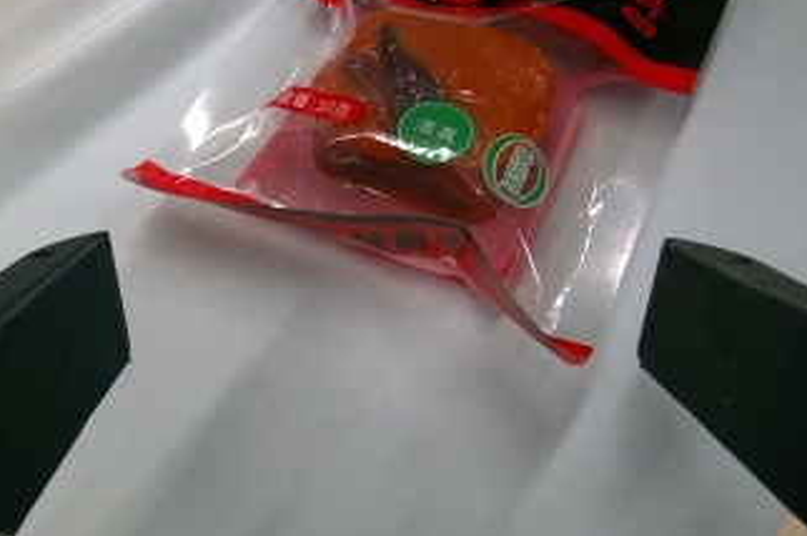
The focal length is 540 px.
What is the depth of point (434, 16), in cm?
14.2
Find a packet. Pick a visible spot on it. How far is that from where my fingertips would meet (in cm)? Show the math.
Where the fingertips would meet: pixel (395, 299), depth ≈ 11.2 cm
Packet: pixel (444, 126), depth ≈ 12.2 cm
Forward = object depth - fingertip depth = 12.2 - 11.2 = 1.0 cm
Right of the fingertips ≈ 1.2 cm
Down from the fingertips ≈ -3.8 cm
Distance = sqrt(forward^2 + right^2 + down^2) = sqrt(1.0^2 + 1.2^2 + (-3.8)^2) = 4.1 cm
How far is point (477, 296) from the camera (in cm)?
12.7
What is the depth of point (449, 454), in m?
0.112
